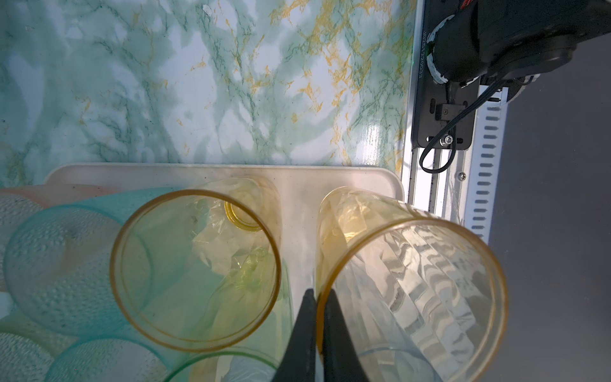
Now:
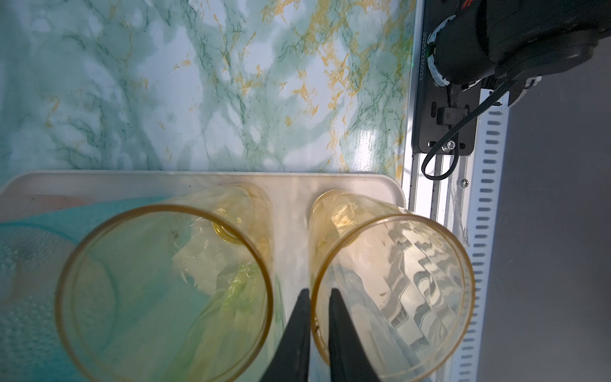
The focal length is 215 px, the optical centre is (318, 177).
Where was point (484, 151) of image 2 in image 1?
[482, 145]
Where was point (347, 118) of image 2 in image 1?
[349, 114]
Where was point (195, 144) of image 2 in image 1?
[210, 139]
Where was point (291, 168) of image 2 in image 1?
[297, 161]
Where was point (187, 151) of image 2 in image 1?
[203, 145]
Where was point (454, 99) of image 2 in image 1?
[453, 96]
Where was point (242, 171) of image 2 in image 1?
[252, 164]
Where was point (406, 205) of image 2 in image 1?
[405, 198]
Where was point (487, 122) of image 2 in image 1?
[485, 118]
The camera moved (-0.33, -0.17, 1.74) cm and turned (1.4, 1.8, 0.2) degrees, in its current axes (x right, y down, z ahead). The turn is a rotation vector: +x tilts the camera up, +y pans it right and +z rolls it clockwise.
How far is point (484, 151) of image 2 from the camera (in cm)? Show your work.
Same point in image 1: (482, 145)
Lens distortion: small
Corrected for the turn = (482, 145) rotated by (-1.4, -1.8, -0.2) degrees = (471, 150)
Parallax in x = 471 − 484 = -13 px
Pixels from centre = 471 − 318 = 153 px
Depth = (focal length × move right − pixels from centre × move ahead) ÷ parallax = (215 × (-0.33) − 153 × 1.74) ÷ (-13) = (-70.95 − 266.22) ÷ (-13) = -337.17 ÷ (-13) = 25.9 cm
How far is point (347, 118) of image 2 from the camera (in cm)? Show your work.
Same point in image 1: (349, 114)
Lens distortion: small
Corrected for the turn = (349, 114) rotated by (-1.4, -1.8, -0.2) degrees = (342, 120)
Parallax in x = 342 − 347 = -5 px, too small to triangulate
Estimated depth ≈ 23.1 cm
